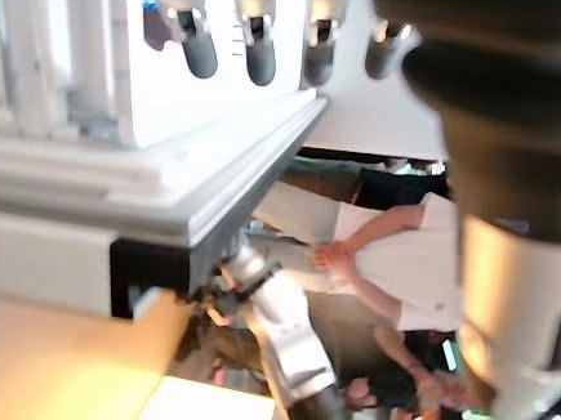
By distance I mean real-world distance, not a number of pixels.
The distance separating point (x=134, y=277) and point (x=435, y=272) is roughly 940 millimetres.
From the camera's viewpoint, the closer of point (x=284, y=329) and point (x=134, y=277) is point (x=134, y=277).
The camera is separated from point (x=534, y=188) by 63 millimetres.
Point (x=303, y=206) appears at a camera distance of 1201 millimetres.
As for point (x=435, y=272) and point (x=430, y=76), the farther away is point (x=435, y=272).
The distance from point (x=427, y=211) to point (x=534, y=188) is 1008 millimetres.
distance from point (x=284, y=329) to point (x=303, y=206) is roughly 796 millimetres
